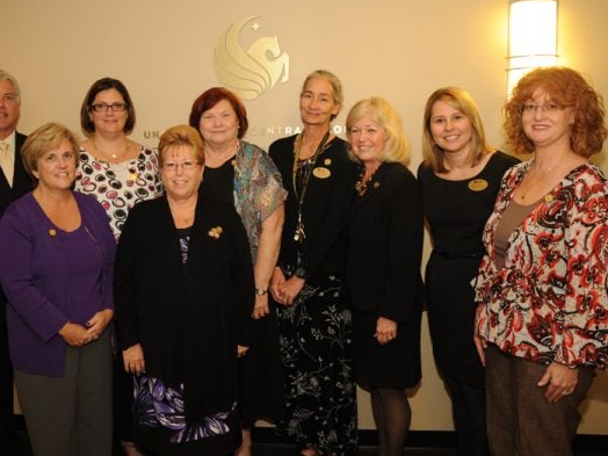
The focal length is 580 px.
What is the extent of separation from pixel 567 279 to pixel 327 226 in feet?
3.73

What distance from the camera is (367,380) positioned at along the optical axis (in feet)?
9.35

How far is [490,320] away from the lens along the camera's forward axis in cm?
225

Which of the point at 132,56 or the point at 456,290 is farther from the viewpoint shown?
the point at 132,56

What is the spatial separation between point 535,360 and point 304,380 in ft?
4.11

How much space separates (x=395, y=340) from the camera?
110 inches

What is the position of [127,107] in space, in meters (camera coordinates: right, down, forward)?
(-0.88, -0.60, 2.82)

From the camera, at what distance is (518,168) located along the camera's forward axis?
2.35 m

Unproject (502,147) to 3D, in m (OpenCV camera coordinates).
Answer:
(1.14, -0.46, 3.42)

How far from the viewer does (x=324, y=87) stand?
2.89 metres

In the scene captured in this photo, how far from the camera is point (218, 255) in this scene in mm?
2468

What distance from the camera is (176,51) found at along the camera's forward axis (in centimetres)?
341

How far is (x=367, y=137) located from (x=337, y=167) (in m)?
0.22

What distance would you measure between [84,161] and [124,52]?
1001mm

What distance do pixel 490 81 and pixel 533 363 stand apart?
1823 millimetres

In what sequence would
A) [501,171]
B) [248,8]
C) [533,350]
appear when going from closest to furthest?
1. [533,350]
2. [501,171]
3. [248,8]

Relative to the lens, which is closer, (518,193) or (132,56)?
(518,193)

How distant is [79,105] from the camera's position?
11.4 ft

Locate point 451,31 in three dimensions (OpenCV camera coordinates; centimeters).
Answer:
(83, -111, 334)

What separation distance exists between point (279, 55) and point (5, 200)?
5.62 feet

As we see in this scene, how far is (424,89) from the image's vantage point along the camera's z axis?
11.1 feet

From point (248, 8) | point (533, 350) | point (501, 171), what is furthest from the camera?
point (248, 8)

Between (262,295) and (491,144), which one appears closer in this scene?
(262,295)
